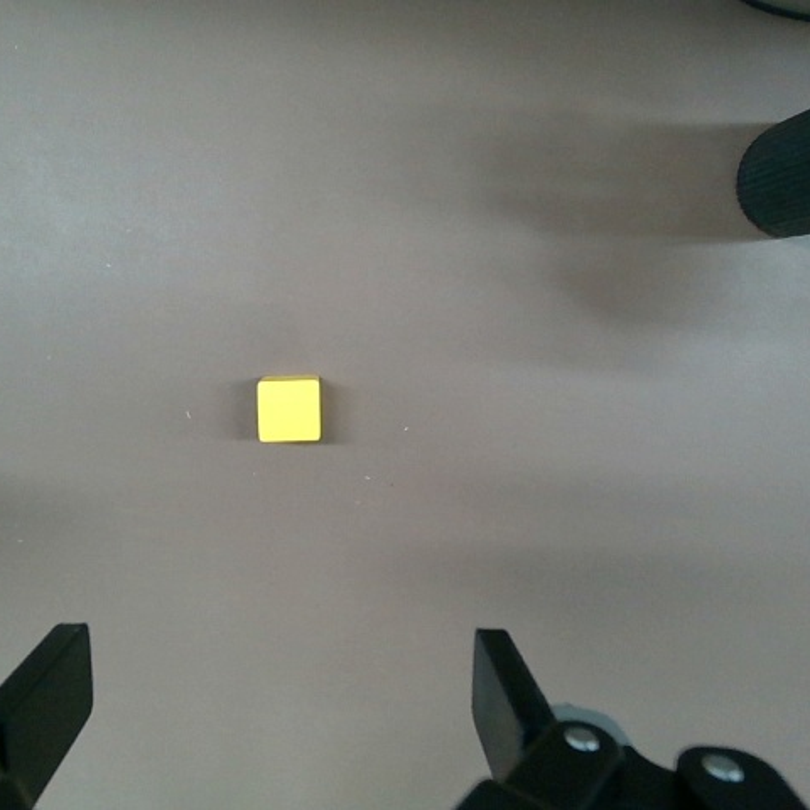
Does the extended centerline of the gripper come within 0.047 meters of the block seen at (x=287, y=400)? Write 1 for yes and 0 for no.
1

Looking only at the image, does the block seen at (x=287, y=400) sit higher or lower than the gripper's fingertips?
Higher.

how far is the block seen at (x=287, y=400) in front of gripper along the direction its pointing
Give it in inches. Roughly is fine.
14 inches.

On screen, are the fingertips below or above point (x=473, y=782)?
Above.

